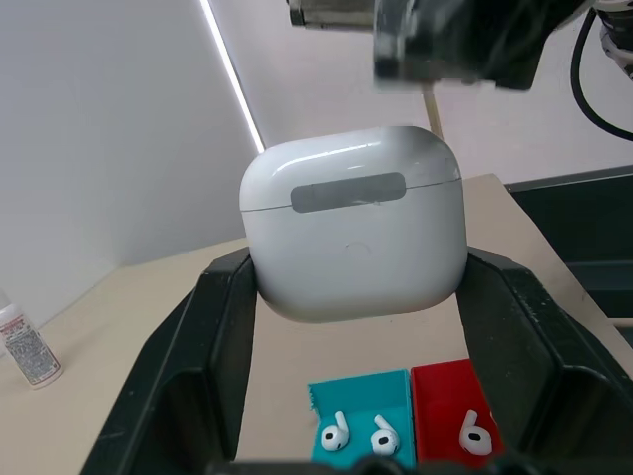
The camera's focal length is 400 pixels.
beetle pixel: No beetle in this image.
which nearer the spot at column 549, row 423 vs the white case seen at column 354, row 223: The spot at column 549, row 423.
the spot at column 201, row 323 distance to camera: 6.7cm.
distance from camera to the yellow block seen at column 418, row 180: No yellow block in view.
